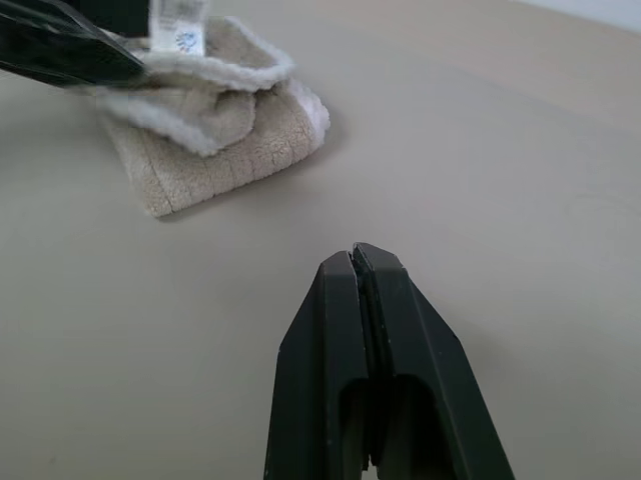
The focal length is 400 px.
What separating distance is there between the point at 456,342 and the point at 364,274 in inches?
0.82

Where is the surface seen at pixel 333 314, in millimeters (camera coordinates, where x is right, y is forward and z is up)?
(3, 66, -13)

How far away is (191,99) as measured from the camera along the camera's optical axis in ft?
0.63

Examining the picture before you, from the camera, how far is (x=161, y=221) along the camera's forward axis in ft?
0.63

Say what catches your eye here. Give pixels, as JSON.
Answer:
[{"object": "little white tag", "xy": [176, 22]}]

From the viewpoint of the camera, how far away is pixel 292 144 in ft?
0.68

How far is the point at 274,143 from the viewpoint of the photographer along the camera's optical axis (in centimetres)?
20.5

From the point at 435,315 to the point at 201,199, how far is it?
153mm

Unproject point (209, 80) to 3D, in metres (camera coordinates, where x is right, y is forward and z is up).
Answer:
(-0.050, 0.186, 0.075)

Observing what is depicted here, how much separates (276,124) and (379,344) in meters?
0.17

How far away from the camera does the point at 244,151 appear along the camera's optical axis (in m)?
0.20

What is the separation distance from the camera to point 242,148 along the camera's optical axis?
201mm

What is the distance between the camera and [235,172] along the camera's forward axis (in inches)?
7.79

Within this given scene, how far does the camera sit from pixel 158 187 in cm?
19.0
